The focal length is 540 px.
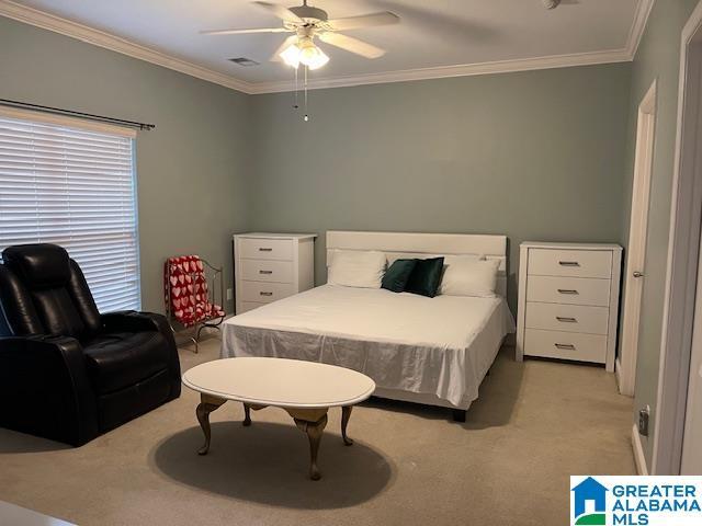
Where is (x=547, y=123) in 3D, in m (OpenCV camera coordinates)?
(1.70, -1.21, 4.63)

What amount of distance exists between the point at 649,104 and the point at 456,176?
192 centimetres

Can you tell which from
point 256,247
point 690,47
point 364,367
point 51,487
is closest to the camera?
point 690,47

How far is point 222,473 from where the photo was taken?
8.53 feet

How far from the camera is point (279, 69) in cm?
495

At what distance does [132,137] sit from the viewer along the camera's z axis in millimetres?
4242

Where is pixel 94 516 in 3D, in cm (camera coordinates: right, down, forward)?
(-107, 106, 225)

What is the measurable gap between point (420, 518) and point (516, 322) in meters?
2.81

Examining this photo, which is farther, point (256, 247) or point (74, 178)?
point (256, 247)

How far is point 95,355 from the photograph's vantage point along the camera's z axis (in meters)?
2.97

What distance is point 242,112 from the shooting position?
18.4ft

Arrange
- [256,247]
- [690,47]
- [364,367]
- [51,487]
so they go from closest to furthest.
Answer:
[690,47], [51,487], [364,367], [256,247]

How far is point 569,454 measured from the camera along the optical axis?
2816mm

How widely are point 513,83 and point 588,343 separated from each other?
2.29m

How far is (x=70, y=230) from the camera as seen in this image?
3826 mm

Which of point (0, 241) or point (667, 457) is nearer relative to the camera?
point (667, 457)

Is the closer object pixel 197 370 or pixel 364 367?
pixel 197 370

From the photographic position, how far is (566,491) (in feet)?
8.02

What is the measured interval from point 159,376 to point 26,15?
2.44m

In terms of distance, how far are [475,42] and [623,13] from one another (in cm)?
101

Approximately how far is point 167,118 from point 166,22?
109 centimetres

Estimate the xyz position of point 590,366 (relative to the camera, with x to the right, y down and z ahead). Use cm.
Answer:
(194, 84, 434)

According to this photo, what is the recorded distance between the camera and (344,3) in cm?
329
